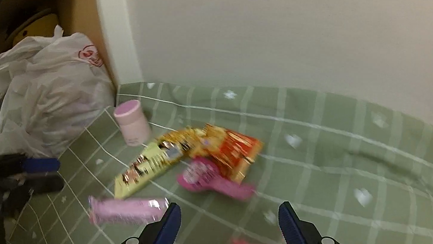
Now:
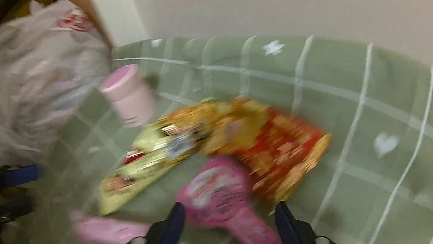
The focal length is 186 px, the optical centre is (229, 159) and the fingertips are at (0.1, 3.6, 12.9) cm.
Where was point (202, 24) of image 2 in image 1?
[186, 76]
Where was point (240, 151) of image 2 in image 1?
[212, 153]
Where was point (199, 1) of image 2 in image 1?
[185, 60]
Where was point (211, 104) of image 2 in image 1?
[192, 129]
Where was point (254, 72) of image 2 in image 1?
[218, 109]
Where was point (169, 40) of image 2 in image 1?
[161, 84]
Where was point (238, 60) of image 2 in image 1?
[209, 102]
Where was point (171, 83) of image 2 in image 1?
[161, 116]
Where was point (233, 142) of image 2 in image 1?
[208, 148]
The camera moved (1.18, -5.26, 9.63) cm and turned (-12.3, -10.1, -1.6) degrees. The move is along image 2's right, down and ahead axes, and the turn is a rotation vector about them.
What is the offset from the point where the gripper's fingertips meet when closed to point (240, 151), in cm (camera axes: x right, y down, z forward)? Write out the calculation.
In image 1: (212, 153)
Lens distortion: small
Corrected for the turn = (212, 153) rotated by (12.3, 10.1, 1.6) degrees = (246, 112)
Disparity in y = 112 - 151 = -39 px
Pixels from centre = 112 - 159 = -47 px
Depth = (focal length * move down - pixels from centre * move ahead) / disparity = (186 * (-5.26) - (-47) * 9.63) / (-39) = (-978.36 - (-452.61)) / (-39) = -525.75 / (-39) = 13.5 cm
Right of the camera = (x - centre x) * depth / focal length = (240 - 229) * 13.5 / 186 = 0.8 cm
Down from the camera = (y - centre y) * depth / focal length = (151 - 159) * 13.5 / 186 = -0.6 cm
From the fingertips = (right, down, depth) - fingertips = (0.8, -0.6, 13.5) - (0.1, 3.6, 12.9) = (0.7, -4.2, 0.6) cm
If I closed now, would that point be between the fingertips? no
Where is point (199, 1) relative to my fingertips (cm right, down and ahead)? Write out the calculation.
In image 1: (185, 60)
Lens distortion: too large to triangulate
Depth: about 13.6 cm
Right of the camera: about -3.0 cm
Down from the camera: about -16.0 cm
From the fingertips = (right, down, depth) - fingertips = (-3.0, -16.0, 13.6) - (0.1, 3.6, 12.9) = (-3.1, -19.6, 0.7) cm
If I closed now, would that point be between the fingertips? no
